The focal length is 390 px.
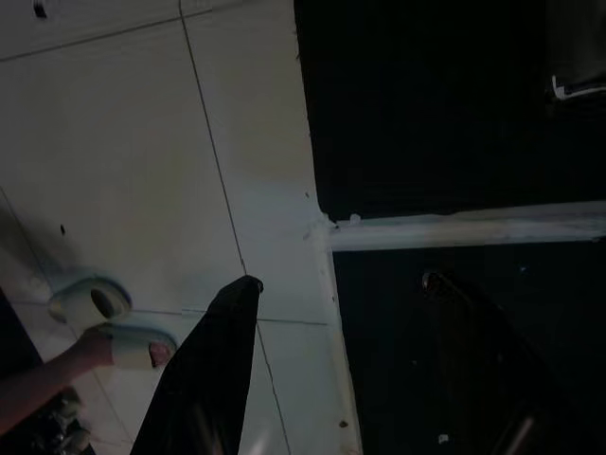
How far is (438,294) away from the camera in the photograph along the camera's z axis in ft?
0.331

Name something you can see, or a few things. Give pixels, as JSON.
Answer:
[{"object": "mat", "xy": [454, 114]}]

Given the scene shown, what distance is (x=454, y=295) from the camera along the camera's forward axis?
93 mm
